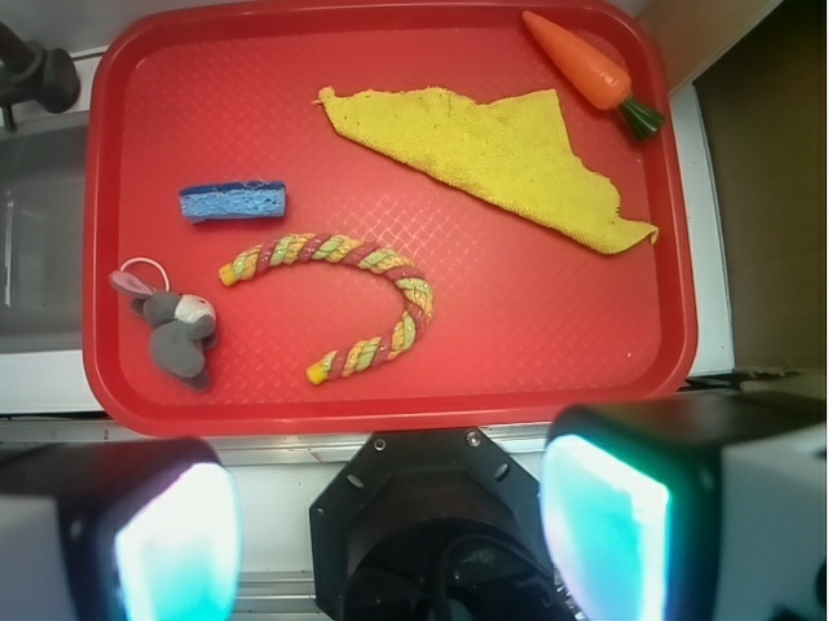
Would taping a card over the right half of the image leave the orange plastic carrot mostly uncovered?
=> no
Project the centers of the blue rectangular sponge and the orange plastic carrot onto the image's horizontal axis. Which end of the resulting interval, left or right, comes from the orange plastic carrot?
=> right
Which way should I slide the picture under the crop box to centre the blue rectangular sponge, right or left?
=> right
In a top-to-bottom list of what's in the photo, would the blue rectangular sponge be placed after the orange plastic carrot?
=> yes
